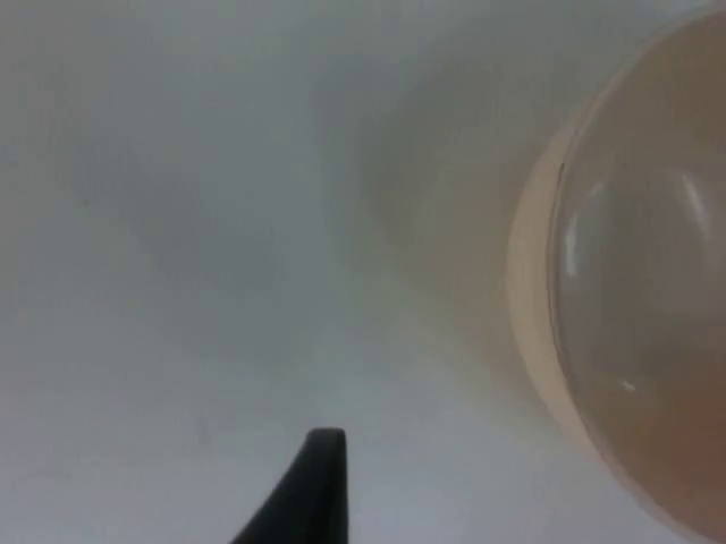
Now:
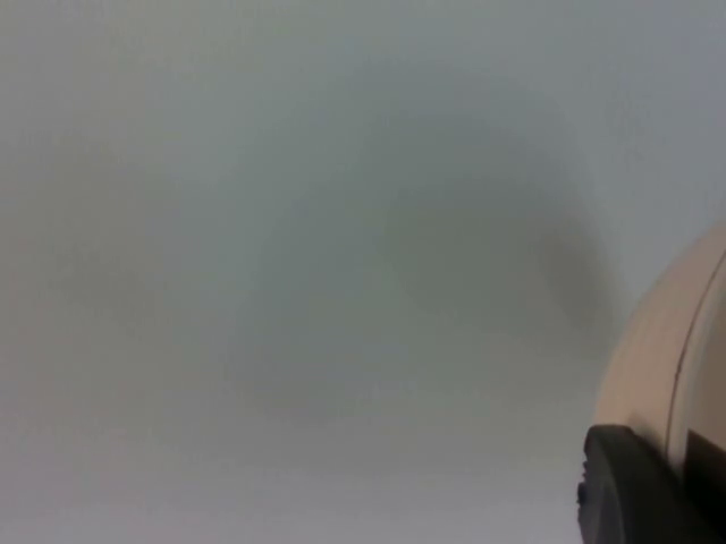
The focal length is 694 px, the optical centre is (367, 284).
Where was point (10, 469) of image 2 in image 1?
out of view
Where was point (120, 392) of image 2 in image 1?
out of view
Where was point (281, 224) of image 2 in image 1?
out of view
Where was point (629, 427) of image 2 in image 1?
on the gripper
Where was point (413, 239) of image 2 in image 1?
out of view
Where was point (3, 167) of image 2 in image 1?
out of view
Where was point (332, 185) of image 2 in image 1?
out of view
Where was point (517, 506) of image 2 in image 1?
out of view
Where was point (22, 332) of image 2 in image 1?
out of view
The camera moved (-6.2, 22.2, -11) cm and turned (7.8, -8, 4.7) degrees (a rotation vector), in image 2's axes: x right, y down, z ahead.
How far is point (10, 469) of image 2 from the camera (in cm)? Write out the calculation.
In image 1: out of view, so can't triangulate
Estimated depth ≈ 25.0 cm
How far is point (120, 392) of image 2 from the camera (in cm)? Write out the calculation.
In image 1: out of view, so can't triangulate
Estimated depth ≈ 25.9 cm
